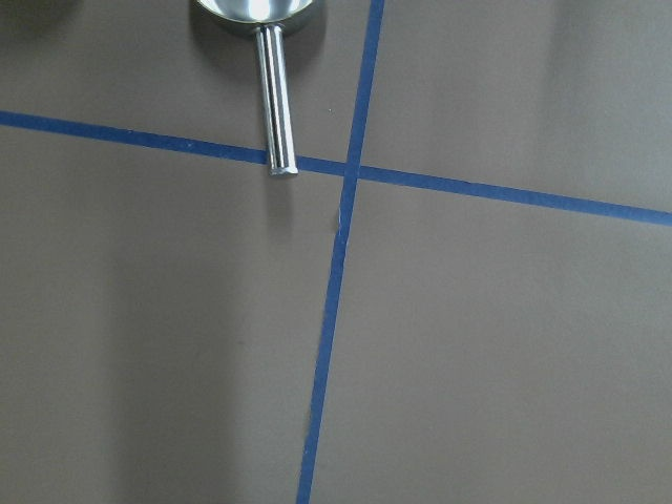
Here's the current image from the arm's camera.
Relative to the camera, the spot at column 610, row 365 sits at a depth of 38 cm.
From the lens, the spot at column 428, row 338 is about 37 cm away.
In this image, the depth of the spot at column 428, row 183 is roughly 36 cm.
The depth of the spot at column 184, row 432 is 36 cm.
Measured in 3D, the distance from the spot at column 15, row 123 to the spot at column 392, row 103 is 27 cm.
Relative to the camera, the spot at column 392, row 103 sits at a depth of 36 cm.
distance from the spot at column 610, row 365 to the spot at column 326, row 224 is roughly 25 cm
